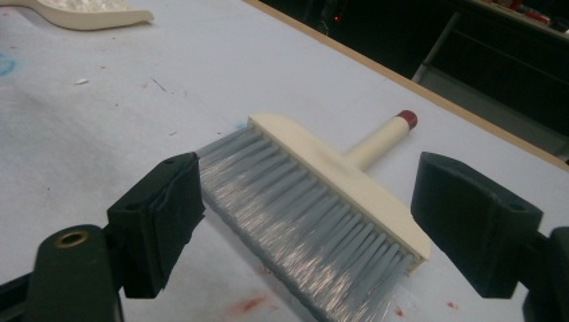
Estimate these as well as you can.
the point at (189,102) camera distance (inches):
10.3
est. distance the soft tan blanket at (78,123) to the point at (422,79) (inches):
Not in view.
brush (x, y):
(316,201)
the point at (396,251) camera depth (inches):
7.0
